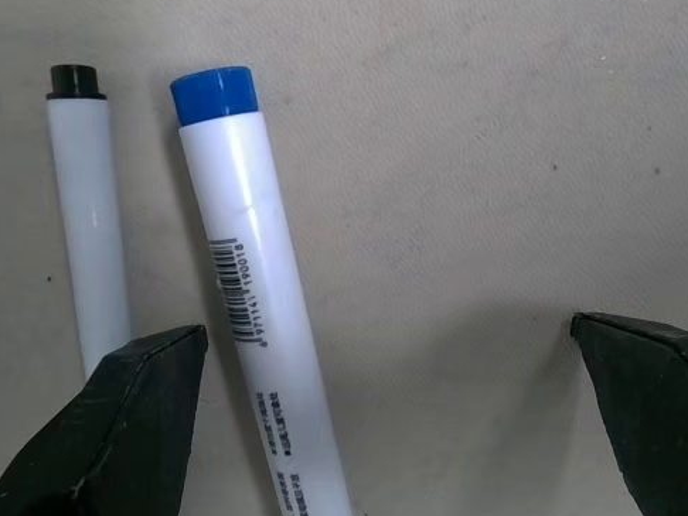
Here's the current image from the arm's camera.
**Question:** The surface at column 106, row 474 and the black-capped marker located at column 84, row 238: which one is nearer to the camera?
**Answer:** surface at column 106, row 474

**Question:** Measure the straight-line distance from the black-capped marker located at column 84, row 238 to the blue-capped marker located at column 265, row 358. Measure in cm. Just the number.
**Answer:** 3.6

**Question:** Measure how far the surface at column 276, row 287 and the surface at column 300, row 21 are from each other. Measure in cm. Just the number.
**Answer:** 4.4

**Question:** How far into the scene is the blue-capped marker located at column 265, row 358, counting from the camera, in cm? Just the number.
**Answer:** 9.9

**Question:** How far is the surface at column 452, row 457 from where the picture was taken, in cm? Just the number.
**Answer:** 11.2

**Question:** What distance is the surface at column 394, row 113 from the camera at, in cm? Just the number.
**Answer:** 9.6

